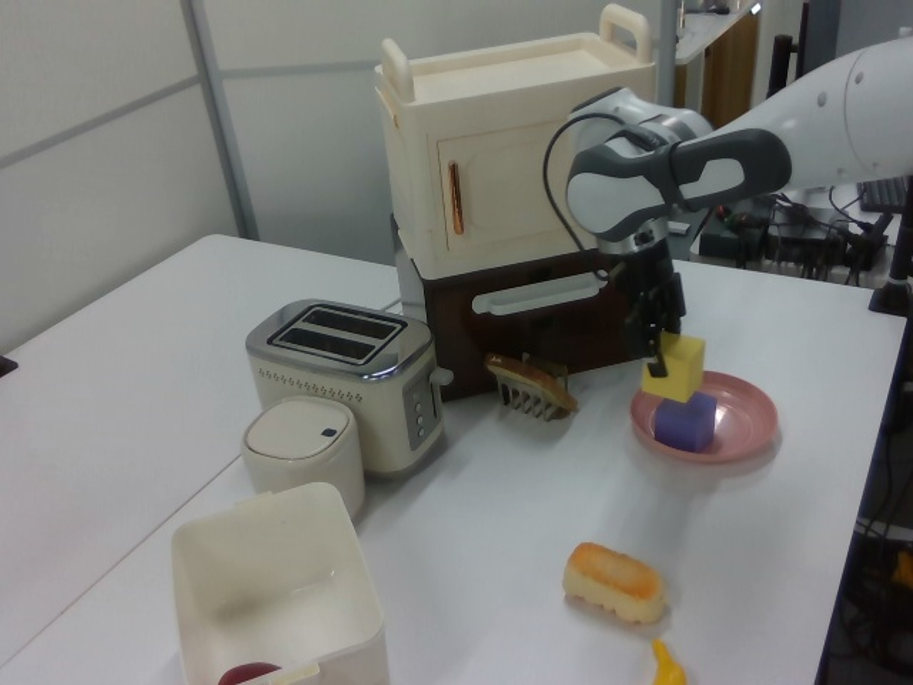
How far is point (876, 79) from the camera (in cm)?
67.5
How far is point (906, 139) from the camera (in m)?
0.667
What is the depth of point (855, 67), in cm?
69.8
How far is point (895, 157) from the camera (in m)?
0.686
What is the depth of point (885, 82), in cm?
66.9
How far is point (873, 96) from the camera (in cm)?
67.6
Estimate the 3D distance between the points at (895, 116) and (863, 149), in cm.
3.8
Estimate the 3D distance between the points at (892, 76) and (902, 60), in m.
0.013
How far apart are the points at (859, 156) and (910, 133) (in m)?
0.048
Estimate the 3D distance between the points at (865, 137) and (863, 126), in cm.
0.9
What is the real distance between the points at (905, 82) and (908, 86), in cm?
0.4
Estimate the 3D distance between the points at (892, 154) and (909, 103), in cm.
4.5
